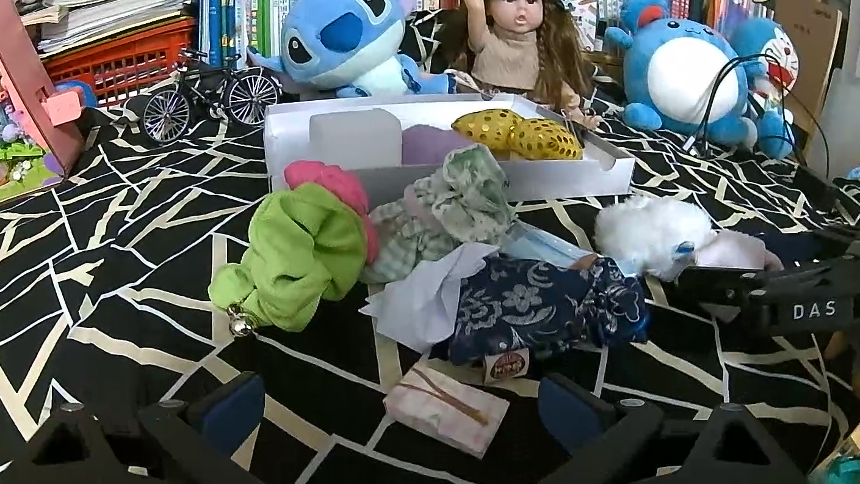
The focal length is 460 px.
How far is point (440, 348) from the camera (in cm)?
19.3
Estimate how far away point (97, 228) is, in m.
0.286
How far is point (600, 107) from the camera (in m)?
0.594
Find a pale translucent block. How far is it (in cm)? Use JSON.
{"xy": [354, 139], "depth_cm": 28.5}
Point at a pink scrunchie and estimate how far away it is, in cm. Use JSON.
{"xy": [334, 181], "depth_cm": 19.6}
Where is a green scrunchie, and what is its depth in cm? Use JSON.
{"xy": [304, 261], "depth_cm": 18.2}
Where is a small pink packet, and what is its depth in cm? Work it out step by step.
Position in the image: (447, 417)
Edges: (397, 383), (496, 433)
Span in the image = √((496 − 397)² + (433 − 383)²) = 111 px
Real span ≈ 4.3 cm
Depth = focal length × real span / span in the image = 460 × 4.3 / 111 = 17.8 cm
